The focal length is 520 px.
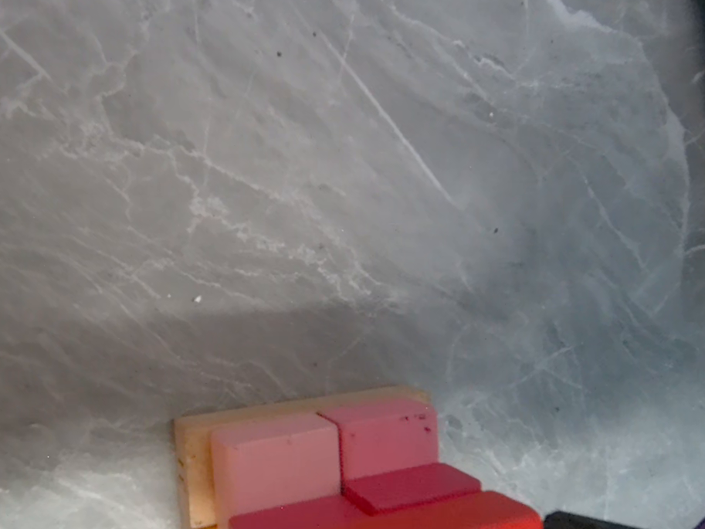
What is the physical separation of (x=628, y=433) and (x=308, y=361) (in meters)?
0.144

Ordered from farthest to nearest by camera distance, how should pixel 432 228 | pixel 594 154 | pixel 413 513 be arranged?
pixel 594 154, pixel 432 228, pixel 413 513

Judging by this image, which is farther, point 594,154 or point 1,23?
point 594,154

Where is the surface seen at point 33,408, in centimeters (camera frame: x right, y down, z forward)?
(-8.1, 3.4, 11.5)

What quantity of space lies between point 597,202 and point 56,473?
203 mm

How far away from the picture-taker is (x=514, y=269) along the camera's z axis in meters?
0.197

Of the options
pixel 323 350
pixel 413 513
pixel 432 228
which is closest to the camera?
pixel 413 513

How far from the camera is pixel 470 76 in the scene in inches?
7.43

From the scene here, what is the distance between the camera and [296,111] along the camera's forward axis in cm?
15.6

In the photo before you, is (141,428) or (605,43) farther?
(605,43)

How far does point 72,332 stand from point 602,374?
192 millimetres

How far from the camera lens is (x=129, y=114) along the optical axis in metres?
0.131

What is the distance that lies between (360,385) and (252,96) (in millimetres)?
87

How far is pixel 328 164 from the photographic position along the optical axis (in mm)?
161

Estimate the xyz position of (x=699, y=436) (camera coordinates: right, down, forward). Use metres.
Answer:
(0.142, 0.070, 0.248)

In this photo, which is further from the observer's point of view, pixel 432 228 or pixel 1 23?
pixel 432 228

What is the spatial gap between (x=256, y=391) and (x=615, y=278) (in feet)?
0.487

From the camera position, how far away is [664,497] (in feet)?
0.778

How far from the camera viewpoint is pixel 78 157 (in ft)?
0.408

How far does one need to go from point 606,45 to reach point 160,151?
0.169 m

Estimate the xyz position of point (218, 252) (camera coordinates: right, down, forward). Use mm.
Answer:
(-38, -3, 142)

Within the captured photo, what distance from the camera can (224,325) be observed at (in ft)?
0.467

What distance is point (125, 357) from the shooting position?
128mm
